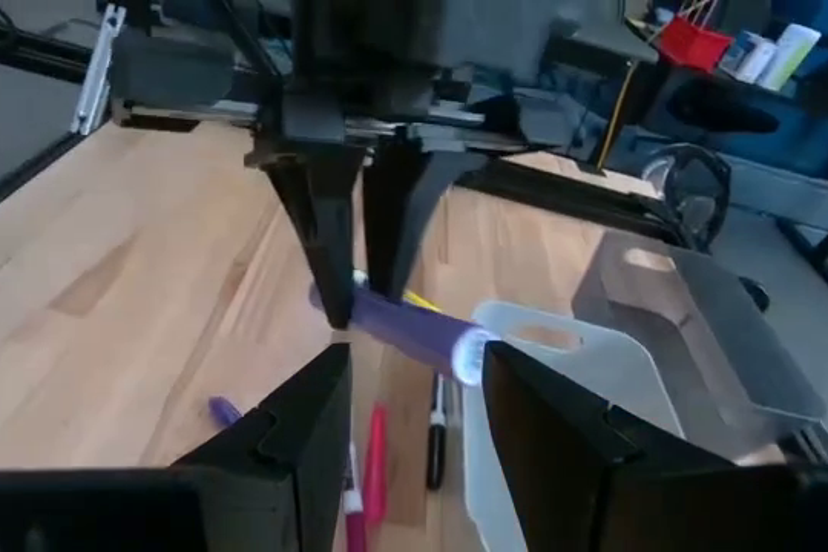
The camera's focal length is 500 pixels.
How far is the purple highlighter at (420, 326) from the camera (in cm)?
15.0
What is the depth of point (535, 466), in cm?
7.9
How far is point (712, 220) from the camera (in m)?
2.044
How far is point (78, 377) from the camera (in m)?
0.331
